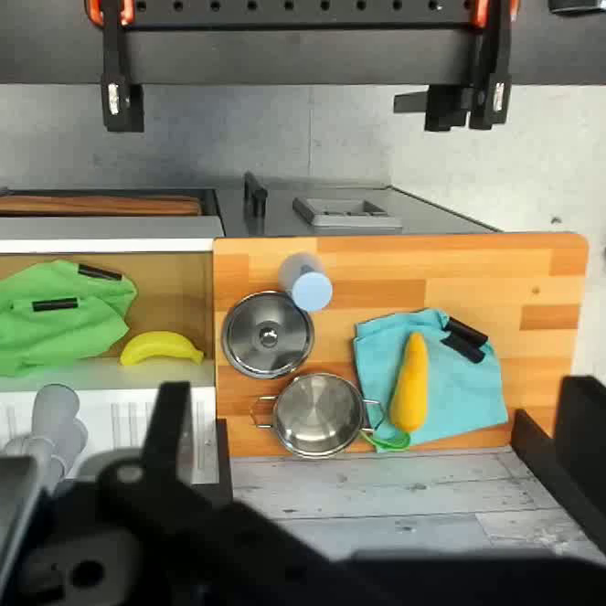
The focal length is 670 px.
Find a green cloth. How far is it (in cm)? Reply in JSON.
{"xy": [1, 339], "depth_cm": 75.9}
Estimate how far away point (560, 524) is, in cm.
62.5
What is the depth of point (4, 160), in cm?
117.6
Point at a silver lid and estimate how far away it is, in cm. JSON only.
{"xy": [265, 325], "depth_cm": 70.4}
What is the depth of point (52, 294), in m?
0.762
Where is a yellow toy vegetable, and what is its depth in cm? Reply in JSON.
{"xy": [411, 394], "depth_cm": 68.5}
